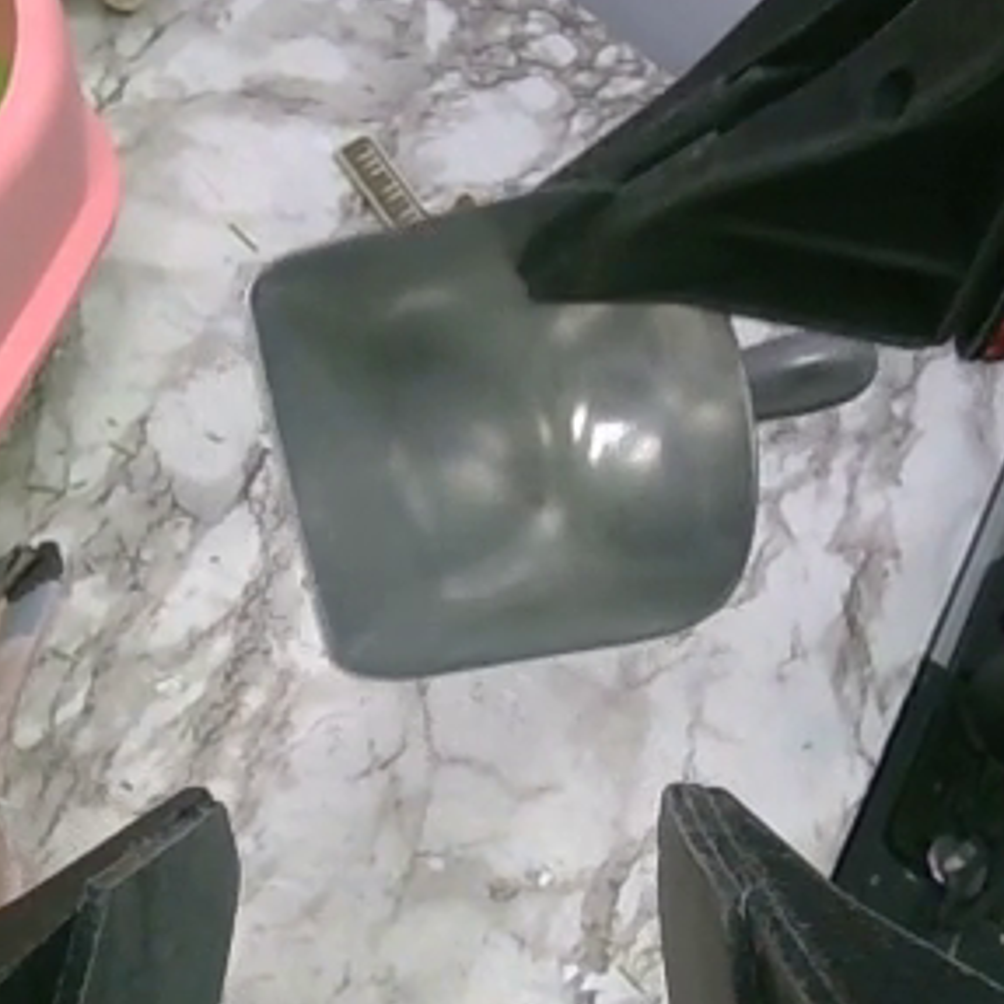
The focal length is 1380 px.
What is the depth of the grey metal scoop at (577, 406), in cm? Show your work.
True size ~ 8.5 cm
Endpoints: (533, 199), (627, 640)
Size in pixels = sqrt((627 - 533)**2 + (640 - 199)**2) = 451 px
Depth = focal length * true size / size in pixels = 1380 * 8.5 / 451 = 26.0 cm
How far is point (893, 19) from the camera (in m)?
0.216
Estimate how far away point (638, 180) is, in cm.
24.3
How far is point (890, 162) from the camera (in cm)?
22.3
